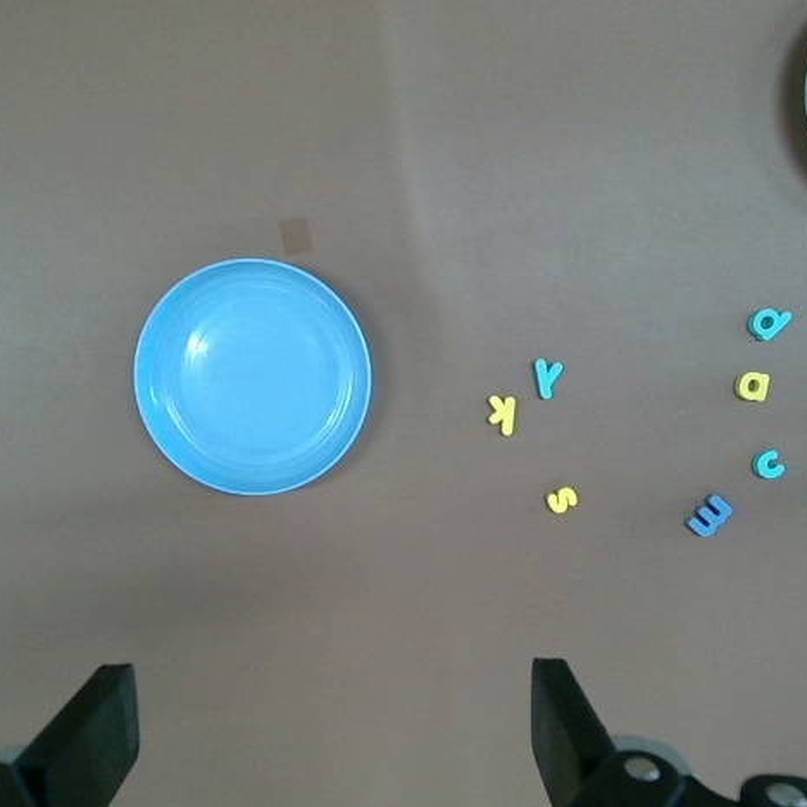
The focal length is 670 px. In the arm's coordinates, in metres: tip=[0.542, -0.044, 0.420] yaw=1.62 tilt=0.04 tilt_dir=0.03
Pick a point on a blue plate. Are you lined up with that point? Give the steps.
Blue plate: at (252, 378)
Where the gripper would land: (368, 432)
Offset right in the picture ≈ -0.099 m
Offset up in the picture ≈ 0.050 m
Picture right, in the arm's axes = (cos(yaw), sin(yaw)) = (cos(1.62), sin(1.62)) = (-0.049, 0.999)
Picture up, in the arm's axes = (-sin(yaw), cos(yaw)) = (-0.999, -0.049)
Move = offset right * picture right + offset up * picture up = -0.099 * (-0.049, 0.999) + 0.050 * (-0.999, -0.049) = (-0.045, -0.101) m
Target = tip + move = (0.542, -0.044) + (-0.045, -0.101) = (0.497, -0.145) m
Distance to move = sqrt((-0.045)^2 + (-0.101)^2) = 0.111 m
Lined up (within 0.02 m)? 0.111 >= 0.02, so no
